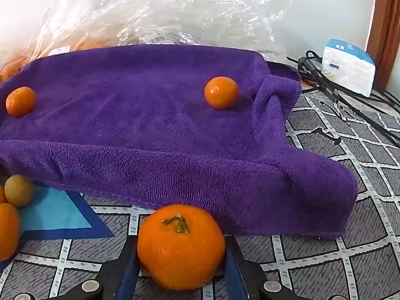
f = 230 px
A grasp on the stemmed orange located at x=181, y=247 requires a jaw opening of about 4 centimeters.
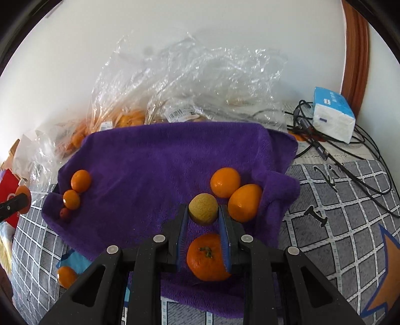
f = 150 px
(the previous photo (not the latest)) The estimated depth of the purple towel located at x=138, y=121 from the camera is 20 centimeters.
